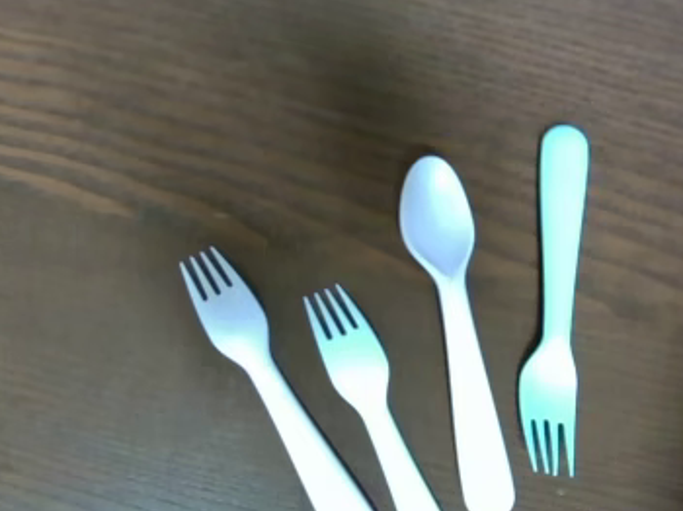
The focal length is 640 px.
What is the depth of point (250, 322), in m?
0.28
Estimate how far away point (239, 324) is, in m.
0.28
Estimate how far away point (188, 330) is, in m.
0.28
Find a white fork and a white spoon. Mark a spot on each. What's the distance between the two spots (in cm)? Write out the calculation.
White fork: at (547, 377), depth ≈ 27.9 cm
White spoon: at (440, 229), depth ≈ 28.9 cm
Gap across the image ≈ 8.0 cm
Depth gap = 28.9 - 27.9 = 1.0 cm
Distance = √(gap across the image² + depth gap²) = √(8.0² + 1.0²) = 8.1 cm
